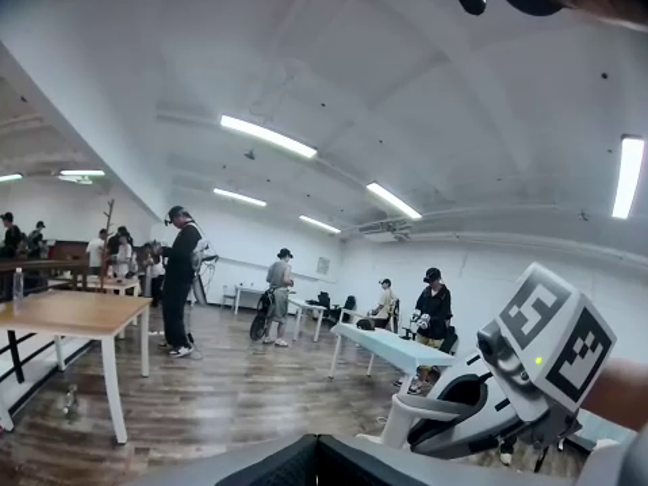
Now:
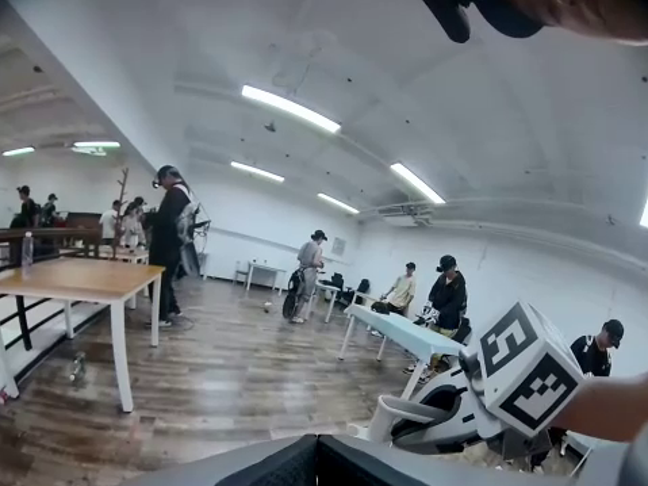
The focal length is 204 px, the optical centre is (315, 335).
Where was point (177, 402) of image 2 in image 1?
[171, 432]
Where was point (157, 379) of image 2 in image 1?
[149, 410]
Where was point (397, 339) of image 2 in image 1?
[382, 354]
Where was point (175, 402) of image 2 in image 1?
[168, 432]
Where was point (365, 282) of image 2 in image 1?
[351, 299]
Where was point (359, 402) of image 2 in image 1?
[351, 420]
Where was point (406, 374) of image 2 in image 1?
[396, 387]
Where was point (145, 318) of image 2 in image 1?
[134, 348]
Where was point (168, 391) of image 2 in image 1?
[161, 421]
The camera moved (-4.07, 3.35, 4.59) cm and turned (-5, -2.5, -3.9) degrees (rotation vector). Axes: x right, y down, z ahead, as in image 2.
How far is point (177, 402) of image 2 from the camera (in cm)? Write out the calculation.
Match in image 1: (171, 432)
Lens distortion: too large to triangulate
Estimated depth ≈ 119.1 cm
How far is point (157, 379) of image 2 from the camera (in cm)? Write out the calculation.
Match in image 1: (149, 410)
Lens distortion: too large to triangulate
Estimated depth ≈ 131.0 cm
